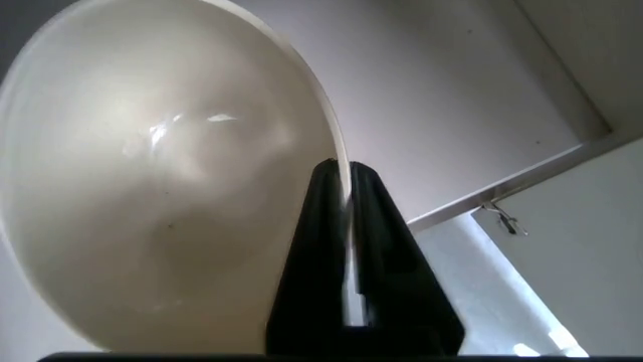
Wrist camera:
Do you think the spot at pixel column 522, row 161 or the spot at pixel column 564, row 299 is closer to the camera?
spot at pixel column 522, row 161
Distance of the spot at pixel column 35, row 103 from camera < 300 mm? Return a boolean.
true
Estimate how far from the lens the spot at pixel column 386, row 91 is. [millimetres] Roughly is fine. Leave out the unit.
213
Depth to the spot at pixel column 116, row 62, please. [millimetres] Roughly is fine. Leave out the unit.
150
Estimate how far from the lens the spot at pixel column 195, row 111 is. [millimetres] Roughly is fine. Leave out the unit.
178
